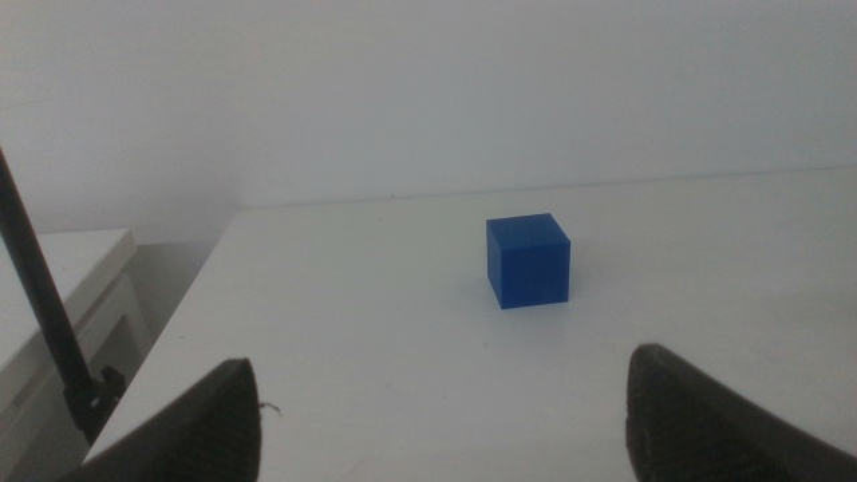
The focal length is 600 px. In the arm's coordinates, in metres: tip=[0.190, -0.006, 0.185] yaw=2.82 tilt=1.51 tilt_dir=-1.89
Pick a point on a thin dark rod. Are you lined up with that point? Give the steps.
Thin dark rod: at (19, 234)
Going straight down, the gripper lands: below the picture
Offset right in the picture ≈ -0.286 m
Offset up in the picture ≈ 0.283 m
Picture right, in the arm's axes = (cos(yaw), sin(yaw)) = (cos(2.82), sin(2.82)) = (-0.949, 0.316)
Picture up, in the arm's axes = (-sin(yaw), cos(yaw)) = (-0.316, -0.949)
Move = offset right × picture right + offset up × picture up = -0.286 × (-0.949, 0.316) + 0.283 × (-0.316, -0.949) = (0.182, -0.359) m
New position = tip + move = (0.190, -0.006) + (0.182, -0.359) = (0.372, -0.365) m
Distance to move = √(0.182² + (-0.359)²) = 0.402 m
Lined up (within 0.02 m)? 0.402 ≥ 0.02, so no
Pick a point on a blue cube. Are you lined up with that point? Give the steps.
Blue cube: at (528, 240)
Going straight down, the gripper lands: below the picture
Offset right in the picture ≈ 0.060 m
Offset up in the picture ≈ 0.292 m
Picture right, in the arm's axes = (cos(yaw), sin(yaw)) = (cos(2.82), sin(2.82)) = (-0.949, 0.316)
Picture up, in the arm's axes = (-sin(yaw), cos(yaw)) = (-0.316, -0.949)
Move = offset right × picture right + offset up × picture up = 0.060 × (-0.949, 0.316) + 0.292 × (-0.316, -0.949) = (-0.149, -0.258) m
New position = tip + move = (0.190, -0.006) + (-0.149, -0.258) = (0.041, -0.264) m
Distance to move = √((-0.149)² + (-0.258)²) = 0.298 m
Lined up (within 0.02 m)? 0.298 ≥ 0.02, so no
